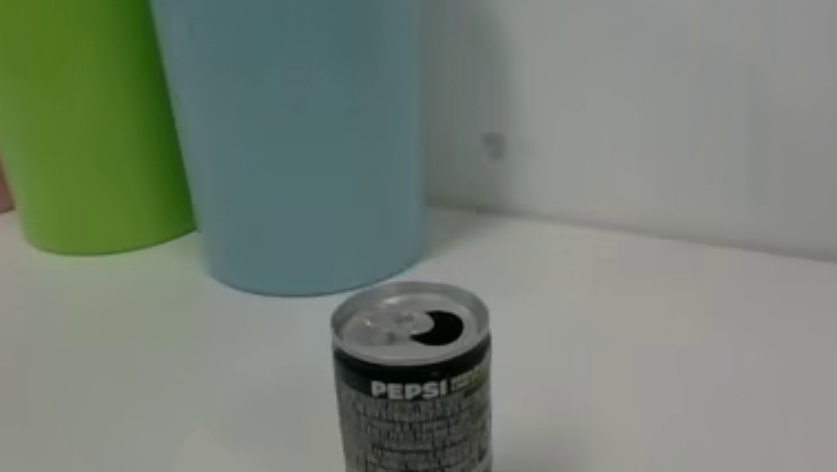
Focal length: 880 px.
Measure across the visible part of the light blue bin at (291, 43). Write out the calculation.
Physical span ≈ 14.0 cm
Edge pixels: (172, 92), (417, 75)
Span in the image = √((417 - 172)² + (92 - 75)²) = 246 px
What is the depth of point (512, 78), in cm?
56.1
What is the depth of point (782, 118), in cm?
49.3
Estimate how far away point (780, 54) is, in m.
0.478
